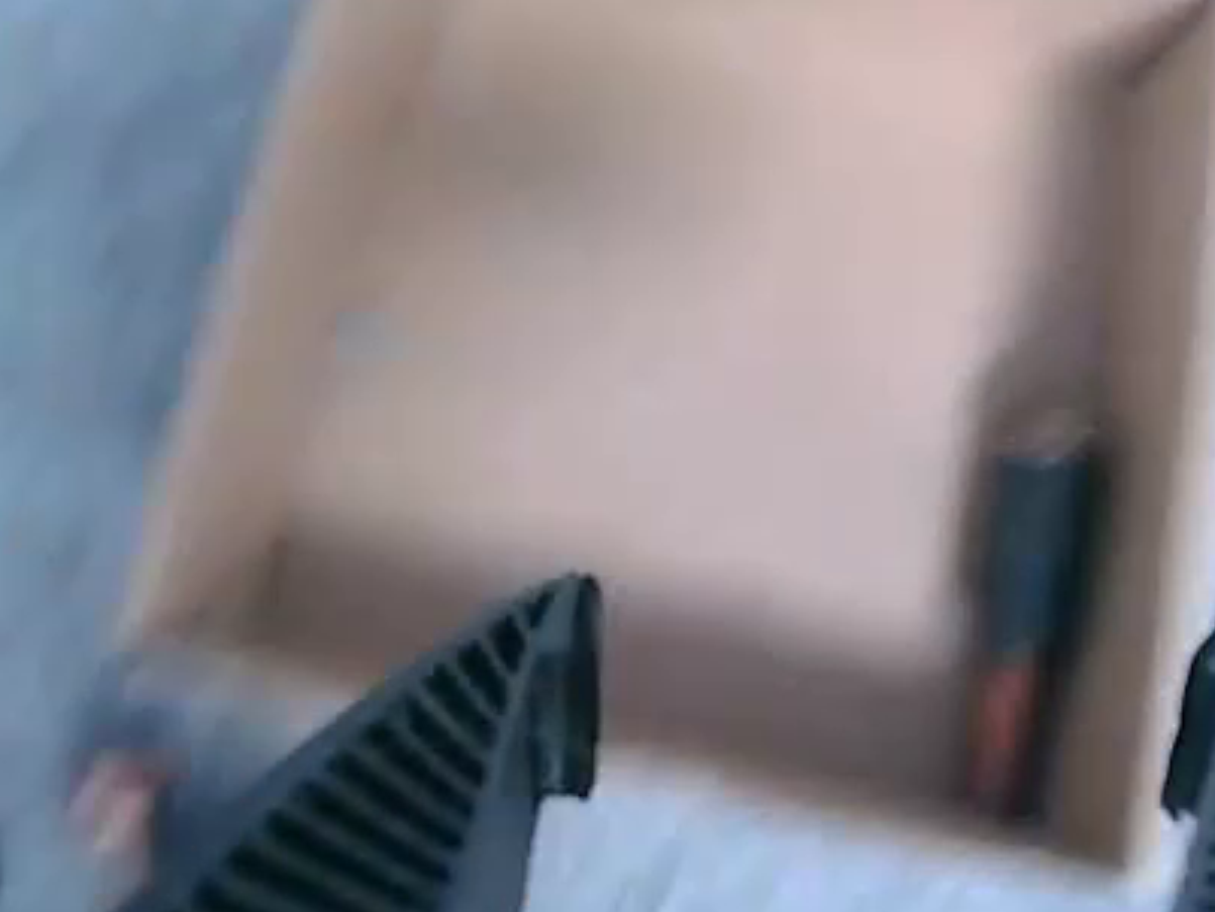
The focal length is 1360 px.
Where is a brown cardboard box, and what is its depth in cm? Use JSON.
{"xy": [692, 180], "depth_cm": 26.0}
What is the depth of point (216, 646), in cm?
21.1
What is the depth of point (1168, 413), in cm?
21.8
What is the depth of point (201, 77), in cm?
26.3
